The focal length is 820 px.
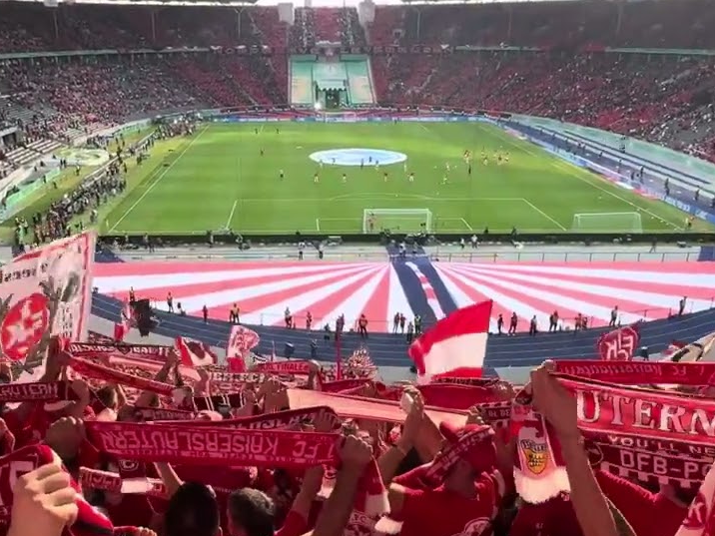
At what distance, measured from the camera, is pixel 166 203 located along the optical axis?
4157 cm

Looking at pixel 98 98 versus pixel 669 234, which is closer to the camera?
pixel 669 234

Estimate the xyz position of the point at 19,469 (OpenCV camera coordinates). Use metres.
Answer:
(-1.10, 0.66, 2.57)

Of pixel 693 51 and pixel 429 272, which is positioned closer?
pixel 429 272

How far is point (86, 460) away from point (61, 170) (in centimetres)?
4717

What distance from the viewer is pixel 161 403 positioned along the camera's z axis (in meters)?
7.23

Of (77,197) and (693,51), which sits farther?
(693,51)

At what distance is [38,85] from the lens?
2513 inches

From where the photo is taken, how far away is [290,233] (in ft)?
120

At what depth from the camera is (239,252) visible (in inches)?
1358

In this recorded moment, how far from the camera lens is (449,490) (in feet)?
13.4

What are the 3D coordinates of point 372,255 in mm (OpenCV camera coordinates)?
(616, -534, 34675)

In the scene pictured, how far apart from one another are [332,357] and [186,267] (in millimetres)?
10760

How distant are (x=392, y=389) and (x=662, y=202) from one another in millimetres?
36746

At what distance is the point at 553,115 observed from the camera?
7106cm

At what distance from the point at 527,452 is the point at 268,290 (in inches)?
1069

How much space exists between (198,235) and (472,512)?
3253cm

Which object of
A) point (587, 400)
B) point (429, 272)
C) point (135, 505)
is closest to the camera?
point (587, 400)

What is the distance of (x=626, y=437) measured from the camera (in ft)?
12.1

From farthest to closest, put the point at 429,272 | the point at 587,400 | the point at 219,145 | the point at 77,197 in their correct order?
1. the point at 219,145
2. the point at 77,197
3. the point at 429,272
4. the point at 587,400

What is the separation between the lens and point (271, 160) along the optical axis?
2073 inches

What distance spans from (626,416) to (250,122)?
6982cm

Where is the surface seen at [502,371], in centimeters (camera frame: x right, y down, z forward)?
(406, 293, 2337)
